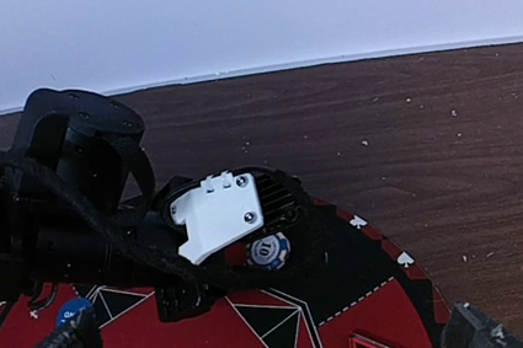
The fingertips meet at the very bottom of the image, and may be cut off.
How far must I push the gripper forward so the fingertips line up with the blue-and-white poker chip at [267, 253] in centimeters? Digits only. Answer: 20.0
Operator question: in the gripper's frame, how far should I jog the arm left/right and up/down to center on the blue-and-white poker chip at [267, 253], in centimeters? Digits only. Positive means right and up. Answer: [-0.4, -15.4]
